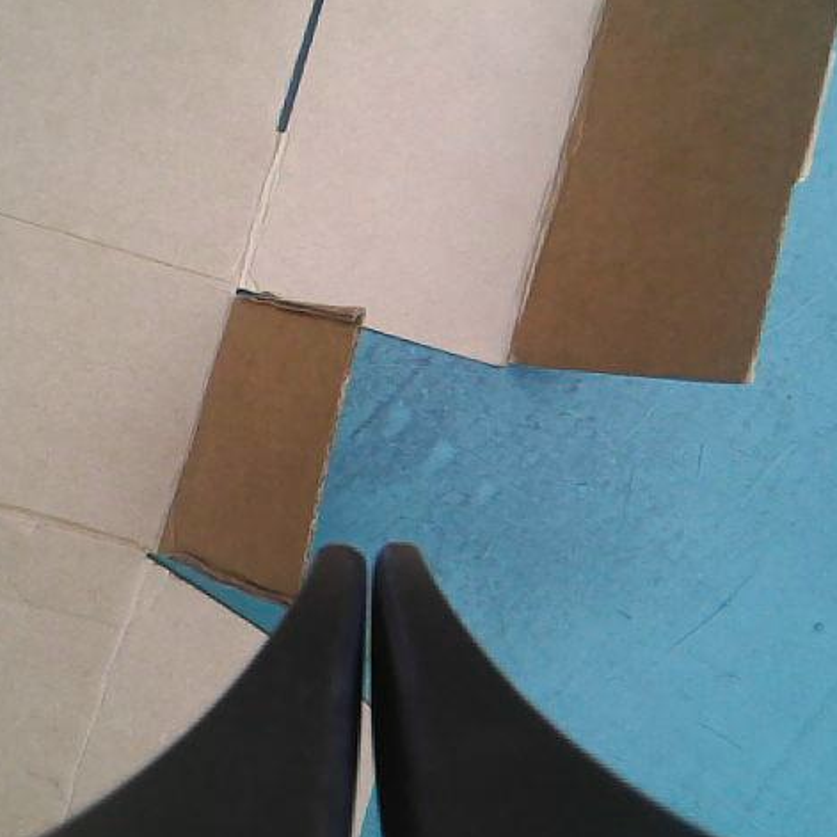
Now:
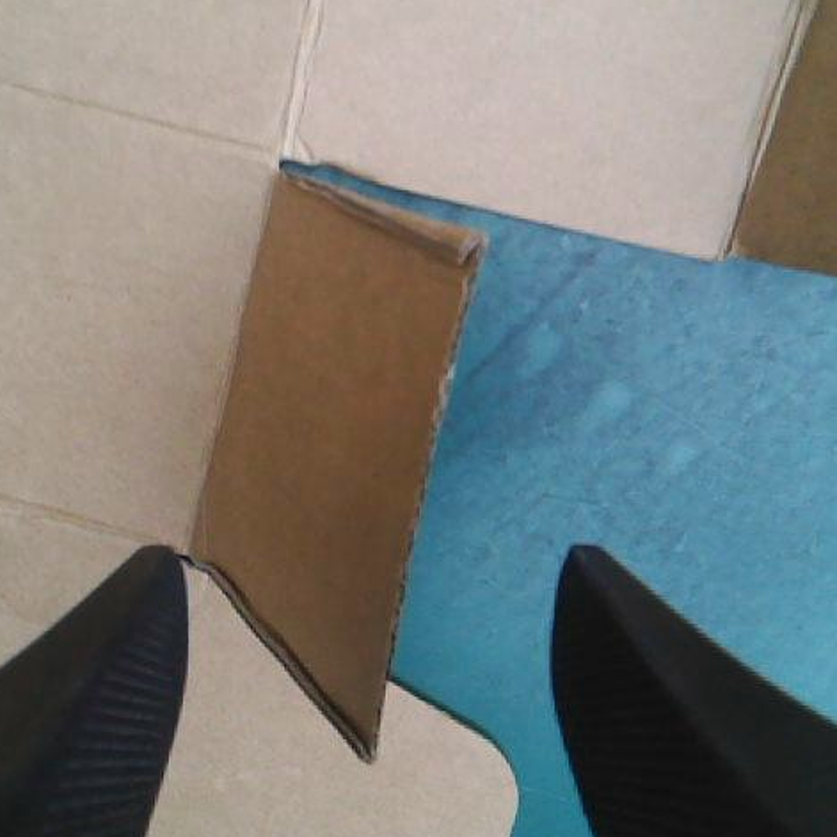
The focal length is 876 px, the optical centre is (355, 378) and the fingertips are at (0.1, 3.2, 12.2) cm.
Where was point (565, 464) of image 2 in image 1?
[414, 496]
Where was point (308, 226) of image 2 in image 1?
[258, 322]
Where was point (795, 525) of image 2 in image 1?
[557, 539]
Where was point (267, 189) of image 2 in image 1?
[228, 307]
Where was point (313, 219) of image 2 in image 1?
[262, 317]
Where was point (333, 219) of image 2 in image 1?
[276, 315]
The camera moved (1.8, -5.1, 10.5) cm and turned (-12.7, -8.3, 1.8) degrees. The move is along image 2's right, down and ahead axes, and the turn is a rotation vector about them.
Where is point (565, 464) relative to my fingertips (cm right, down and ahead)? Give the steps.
Same point in image 1: (414, 496)
Lens distortion: small
Without the rotation = (414, 496) rotated by (12.7, 8.3, -1.8) degrees = (544, 297)
Disparity in y = 297 - 464 = -167 px
Pixels from centre = 297 - 378 = -81 px
Depth = (focal length * move down - pixels from centre * move ahead) / disparity = (876 * (-5.1) - (-81) * 10.5) / (-167) = (-4467.6 - (-850.5)) / (-167) = -3617.1 / (-167) = 21.7 cm
Right of the camera = (x - centre x) * depth / focal length = (565 - 355) * 21.7 / 876 = 5.2 cm
Down from the camera = (y - centre y) * depth / focal length = (464 - 378) * 21.7 / 876 = 2.1 cm
Offset = (right, down, depth) - fingertips = (5.2, 2.1, 21.7) - (0.1, 3.2, 12.2) = (5.1, -1.1, 9.5) cm
If I closed now, would that point be between the fingertips? no
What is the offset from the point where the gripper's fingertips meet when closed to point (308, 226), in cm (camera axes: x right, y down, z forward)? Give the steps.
Same point in image 1: (258, 322)
Lens distortion: small
Without the rotation = (258, 322) rotated by (12.7, 8.3, -1.8) degrees = (380, 123)
Disparity in y = 123 - 226 = -103 px
Pixels from centre = 123 - 378 = -255 px
Depth = (focal length * move down - pixels from centre * move ahead) / disparity = (876 * (-5.1) - (-255) * 10.5) / (-103) = (-4467.6 - (-2677.5)) / (-103) = -1790.1 / (-103) = 17.4 cm
Right of the camera = (x - centre x) * depth / focal length = (308 - 355) * 17.4 / 876 = -0.9 cm
Down from the camera = (y - centre y) * depth / focal length = (226 - 378) * 17.4 / 876 = -3.0 cm
Offset = (right, down, depth) - fingertips = (-0.9, -3.0, 17.4) - (0.1, 3.2, 12.2) = (-1.0, -6.2, 5.2) cm
If I closed now, would that point be between the fingertips? no
